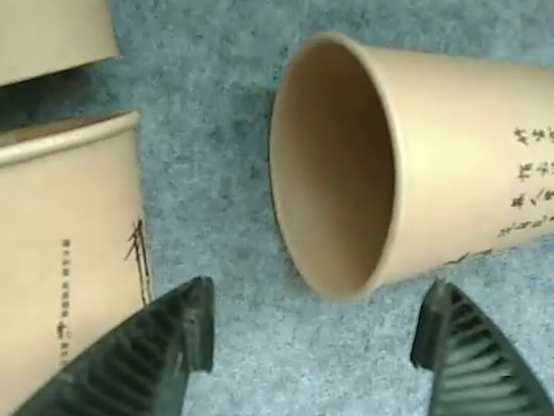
Query: From this vantage point, how far off is the surface at <537, 255>?
Result: Approximately 24.1 cm.
Query: Is the surface at <163, 249> out past 30 cm from the camera?
Result: no
Query: What's the range from the camera to the surface at <100, 377>?
Result: The surface at <100, 377> sits about 9.6 cm away.
Query: How far is the surface at <122, 105> located from the surface at <163, 249>?
Result: They're about 5.2 cm apart.
